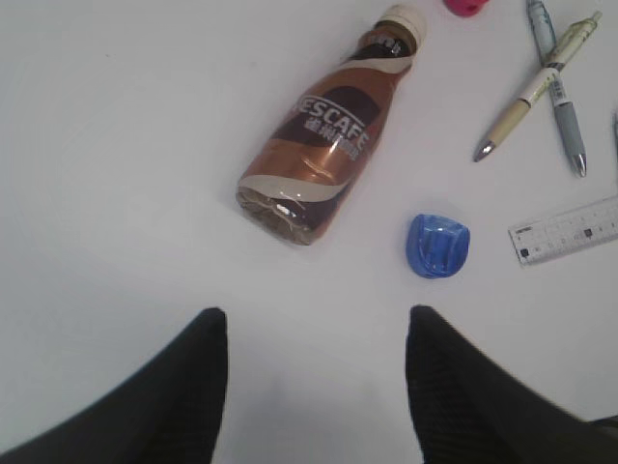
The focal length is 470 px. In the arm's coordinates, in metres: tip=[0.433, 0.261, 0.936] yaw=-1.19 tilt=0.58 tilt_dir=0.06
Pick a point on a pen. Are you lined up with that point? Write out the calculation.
Pen: at (580, 31)
Where the gripper would land: (254, 317)
Error right in the picture ≈ 0.228 m
Error up in the picture ≈ 0.205 m
Picture right, in the arm's axes = (cos(yaw), sin(yaw)) = (cos(-1.19), sin(-1.19)) = (0.372, -0.928)
Picture up, in the arm's axes = (-sin(yaw), cos(yaw)) = (0.928, 0.372)
Move = error right × picture right + error up × picture up = 0.228 × (0.372, -0.928) + 0.205 × (0.928, 0.372) = (0.275, -0.135) m
Target = tip + move = (0.433, 0.261) + (0.275, -0.135) = (0.708, 0.126) m
Distance to move = √(0.275² + (-0.135)²) = 0.306 m
Lined up (within 0.02 m)? 0.306 ≥ 0.02, so no
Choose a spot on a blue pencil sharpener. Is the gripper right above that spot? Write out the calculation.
Blue pencil sharpener: at (438, 241)
Where the gripper would land: (254, 317)
Error right in the picture ≈ 0.113 m
Error up in the picture ≈ 0.048 m
Picture right, in the arm's axes = (cos(yaw), sin(yaw)) = (cos(-1.19), sin(-1.19)) = (0.372, -0.928)
Picture up, in the arm's axes = (-sin(yaw), cos(yaw)) = (0.928, 0.372)
Move = error right × picture right + error up × picture up = 0.113 × (0.372, -0.928) + 0.048 × (0.928, 0.372) = (0.087, -0.087) m
Target = tip + move = (0.433, 0.261) + (0.087, -0.087) = (0.520, 0.174) m
Distance to move = √(0.087² + (-0.087)²) = 0.123 m
Lined up (within 0.02 m)? 0.123 ≥ 0.02, so no
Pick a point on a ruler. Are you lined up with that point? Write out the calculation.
Ruler: at (589, 226)
Where the gripper would land: (254, 317)
Error right in the picture ≈ 0.238 m
Error up in the picture ≈ 0.065 m
Picture right, in the arm's axes = (cos(yaw), sin(yaw)) = (cos(-1.19), sin(-1.19)) = (0.372, -0.928)
Picture up, in the arm's axes = (-sin(yaw), cos(yaw)) = (0.928, 0.372)
Move = error right × picture right + error up × picture up = 0.238 × (0.372, -0.928) + 0.065 × (0.928, 0.372) = (0.149, -0.197) m
Target = tip + move = (0.433, 0.261) + (0.149, -0.197) = (0.582, 0.064) m
Distance to move = √(0.149² + (-0.197)²) = 0.247 m
Lined up (within 0.02 m)? 0.247 ≥ 0.02, so no
